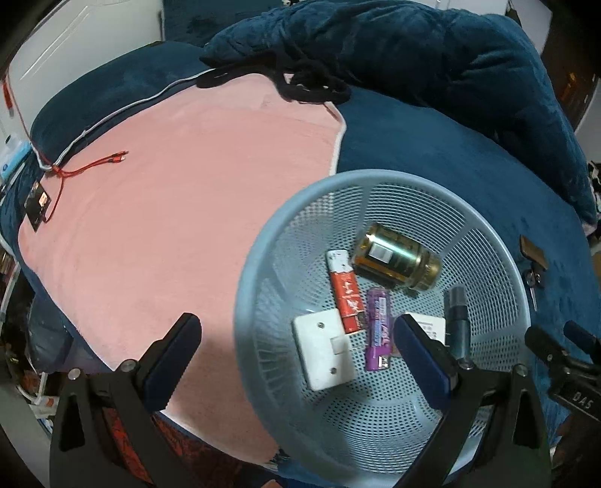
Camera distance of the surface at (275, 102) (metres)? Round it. 0.41
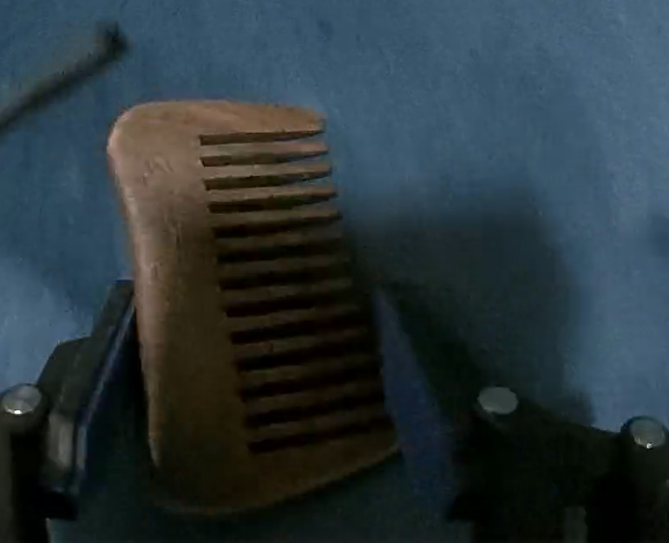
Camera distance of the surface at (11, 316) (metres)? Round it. 0.14
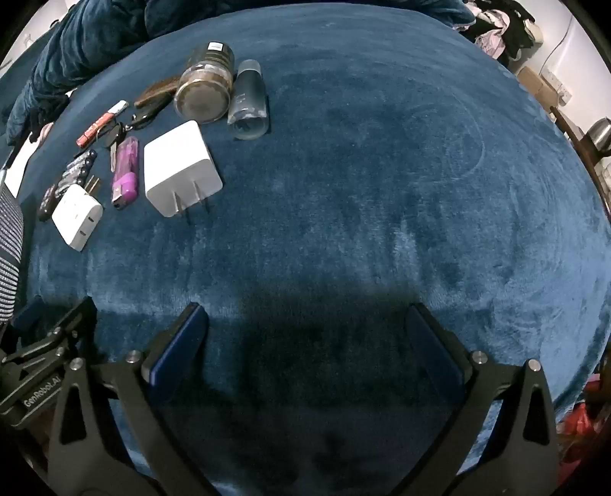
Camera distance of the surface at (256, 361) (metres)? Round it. 0.09
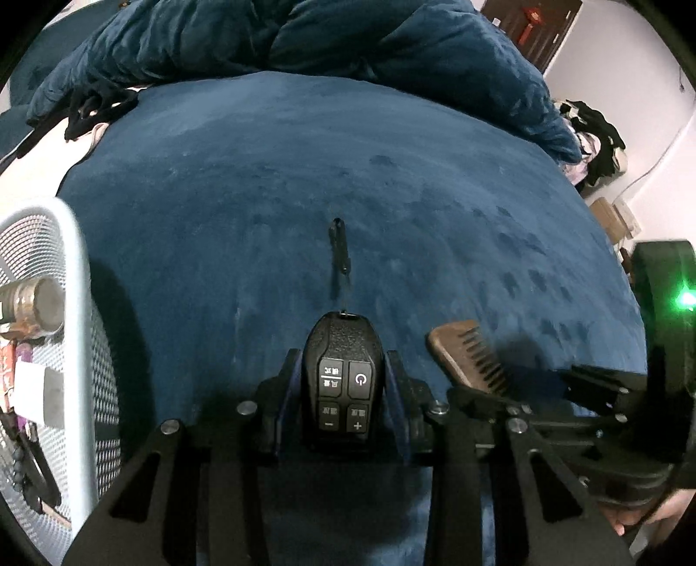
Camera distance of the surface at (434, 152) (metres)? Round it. 0.33
